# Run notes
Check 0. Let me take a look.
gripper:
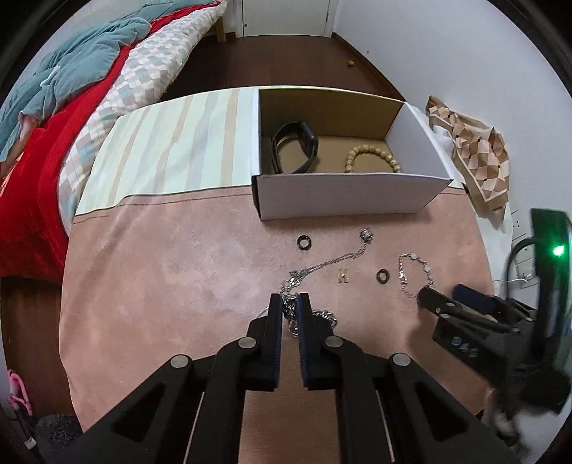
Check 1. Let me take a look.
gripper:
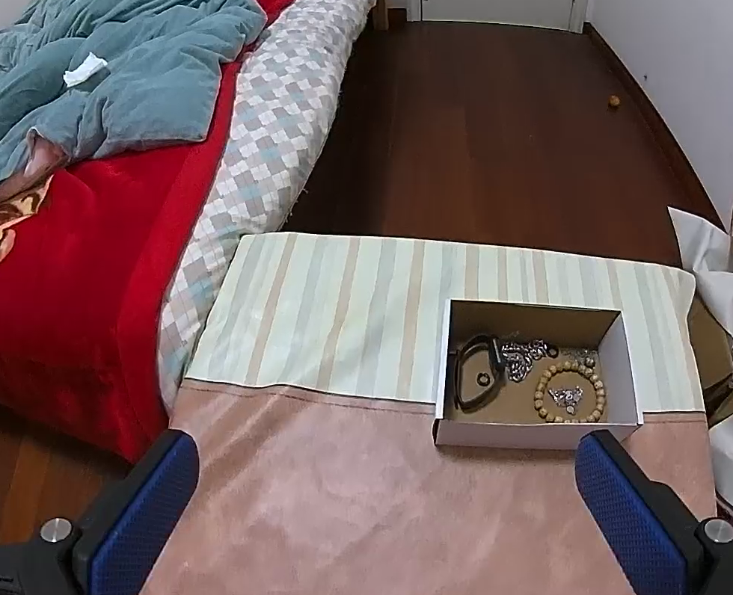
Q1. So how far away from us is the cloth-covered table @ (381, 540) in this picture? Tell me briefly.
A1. Looks like 0.366m.

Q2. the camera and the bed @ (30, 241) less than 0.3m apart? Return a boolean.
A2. false

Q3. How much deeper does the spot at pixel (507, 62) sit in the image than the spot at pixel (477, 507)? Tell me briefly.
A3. 1.388m, approximately.

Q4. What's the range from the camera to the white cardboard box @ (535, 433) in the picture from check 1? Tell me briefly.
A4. It's about 0.360m away.

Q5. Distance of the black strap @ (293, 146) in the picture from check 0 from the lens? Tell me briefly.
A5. Depth: 0.244m.

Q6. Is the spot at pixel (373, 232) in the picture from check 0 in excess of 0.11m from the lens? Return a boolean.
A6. true

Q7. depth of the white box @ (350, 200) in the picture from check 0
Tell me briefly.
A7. Maybe 0.187m.

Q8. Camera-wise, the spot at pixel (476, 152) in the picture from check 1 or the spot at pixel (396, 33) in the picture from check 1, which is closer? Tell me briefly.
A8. The closer one is the spot at pixel (476, 152) in the picture from check 1.

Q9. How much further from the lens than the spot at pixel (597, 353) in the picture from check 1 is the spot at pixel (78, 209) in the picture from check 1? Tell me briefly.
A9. 0.131m, approximately.

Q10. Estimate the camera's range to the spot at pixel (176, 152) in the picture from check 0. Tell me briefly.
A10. Estimated at 0.233m.

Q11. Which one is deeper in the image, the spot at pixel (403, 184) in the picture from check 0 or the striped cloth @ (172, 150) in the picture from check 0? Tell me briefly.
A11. My answer is the striped cloth @ (172, 150) in the picture from check 0.

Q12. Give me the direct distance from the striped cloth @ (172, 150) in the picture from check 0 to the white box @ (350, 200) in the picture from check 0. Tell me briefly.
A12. My estimate is 0.224m.

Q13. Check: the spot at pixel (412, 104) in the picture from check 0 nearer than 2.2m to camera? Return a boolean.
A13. true

